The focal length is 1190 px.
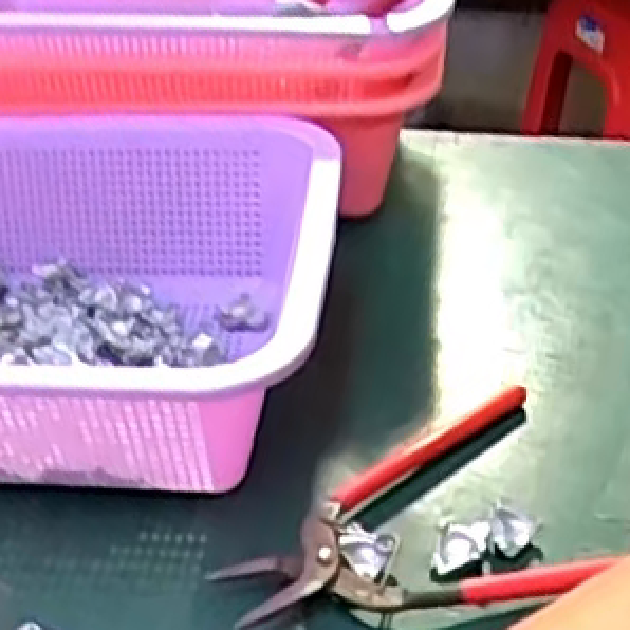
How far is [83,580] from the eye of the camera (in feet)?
1.281

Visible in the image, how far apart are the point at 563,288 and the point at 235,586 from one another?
0.224 m

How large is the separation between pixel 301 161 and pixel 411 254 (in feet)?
0.307

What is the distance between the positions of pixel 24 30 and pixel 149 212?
9.2 cm

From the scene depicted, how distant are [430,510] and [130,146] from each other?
0.679ft

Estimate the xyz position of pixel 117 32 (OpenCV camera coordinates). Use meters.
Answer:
(-0.083, -0.118, 0.503)

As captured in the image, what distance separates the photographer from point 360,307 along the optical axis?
0.509 metres

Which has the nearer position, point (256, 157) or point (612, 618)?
point (612, 618)

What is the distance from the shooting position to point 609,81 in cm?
147.3

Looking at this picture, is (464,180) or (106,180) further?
(464,180)

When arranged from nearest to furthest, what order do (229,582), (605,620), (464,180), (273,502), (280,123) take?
(605,620)
(229,582)
(273,502)
(280,123)
(464,180)

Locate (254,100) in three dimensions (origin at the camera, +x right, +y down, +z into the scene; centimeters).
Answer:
(-2.6, -9.2, 52.2)

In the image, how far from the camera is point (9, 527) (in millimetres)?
410

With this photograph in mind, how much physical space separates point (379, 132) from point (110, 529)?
8.65 inches

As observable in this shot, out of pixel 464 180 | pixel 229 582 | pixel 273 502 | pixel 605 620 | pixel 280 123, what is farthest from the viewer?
pixel 464 180

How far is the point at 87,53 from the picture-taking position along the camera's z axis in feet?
1.673

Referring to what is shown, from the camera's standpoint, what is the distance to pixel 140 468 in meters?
0.409

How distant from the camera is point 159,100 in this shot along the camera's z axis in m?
0.525

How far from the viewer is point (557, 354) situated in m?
0.490

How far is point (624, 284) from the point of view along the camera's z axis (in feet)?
1.745

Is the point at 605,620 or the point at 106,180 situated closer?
the point at 605,620

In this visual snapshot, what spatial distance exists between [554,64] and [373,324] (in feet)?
3.514

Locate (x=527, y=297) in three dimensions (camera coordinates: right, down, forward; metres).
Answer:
(0.091, -0.007, 0.521)
